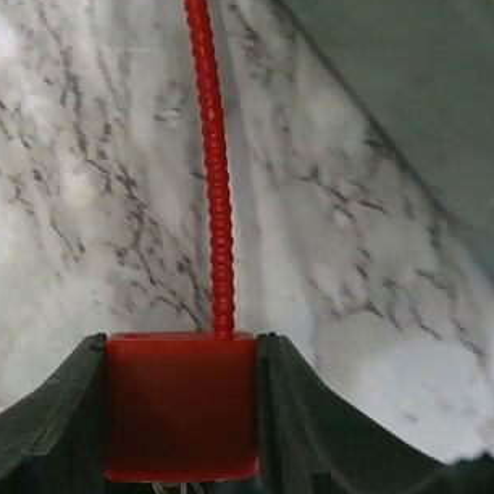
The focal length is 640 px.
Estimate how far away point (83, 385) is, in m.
0.11
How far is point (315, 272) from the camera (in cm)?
18.0
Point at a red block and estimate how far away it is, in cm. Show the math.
Position in the image: (180, 388)
Edges: (182, 333), (182, 481)
Size in the image = 481 - 333 = 148 px
Physical size ≈ 3.1 cm
Depth = focal length × physical size / size in the image = 640 × 3.1 / 148 = 13.4 cm
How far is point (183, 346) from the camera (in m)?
0.13
